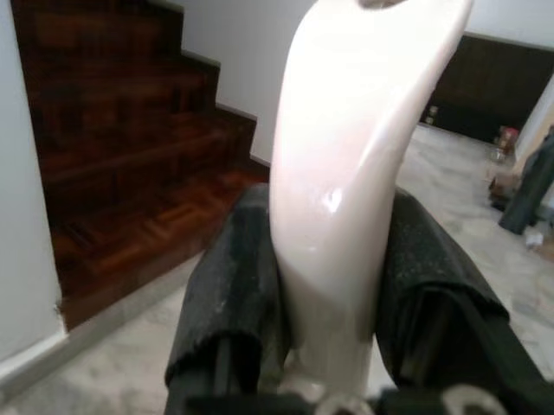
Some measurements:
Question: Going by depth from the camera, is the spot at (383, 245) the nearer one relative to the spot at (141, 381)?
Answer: Yes.

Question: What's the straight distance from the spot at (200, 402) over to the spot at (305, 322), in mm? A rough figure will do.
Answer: 46 millimetres.

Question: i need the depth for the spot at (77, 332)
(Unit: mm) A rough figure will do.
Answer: 815 millimetres.

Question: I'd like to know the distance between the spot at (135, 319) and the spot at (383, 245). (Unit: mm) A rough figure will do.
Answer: 1040 millimetres.

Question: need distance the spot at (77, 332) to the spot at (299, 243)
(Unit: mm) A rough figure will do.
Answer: 939 millimetres.

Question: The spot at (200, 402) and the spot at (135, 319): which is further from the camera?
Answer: The spot at (135, 319).

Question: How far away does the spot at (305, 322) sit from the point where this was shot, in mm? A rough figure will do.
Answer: 67 millimetres.

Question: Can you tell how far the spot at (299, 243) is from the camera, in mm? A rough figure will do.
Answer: 61 millimetres.

